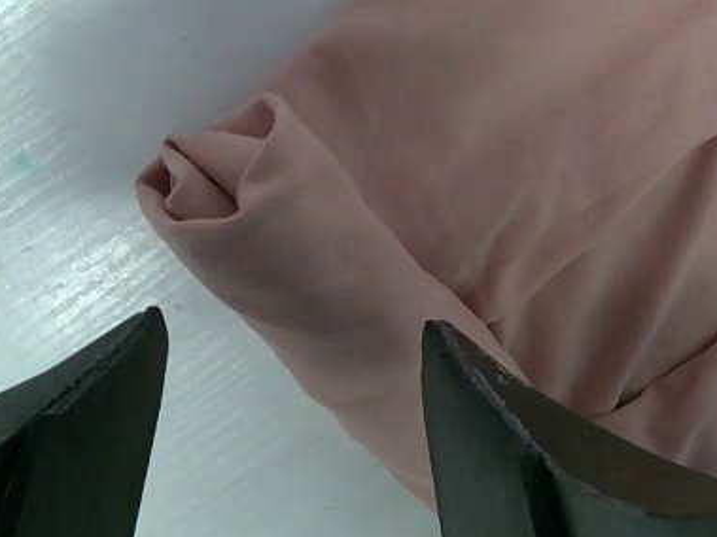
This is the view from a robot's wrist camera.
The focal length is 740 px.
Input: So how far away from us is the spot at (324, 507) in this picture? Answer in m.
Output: 0.242
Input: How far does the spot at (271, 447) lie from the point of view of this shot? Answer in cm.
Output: 22.6
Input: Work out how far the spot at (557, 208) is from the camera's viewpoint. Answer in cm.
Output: 20.7
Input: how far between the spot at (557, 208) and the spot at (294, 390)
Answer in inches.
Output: 3.6
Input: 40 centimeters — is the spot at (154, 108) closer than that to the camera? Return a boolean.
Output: true
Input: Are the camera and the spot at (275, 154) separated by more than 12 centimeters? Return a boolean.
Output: true
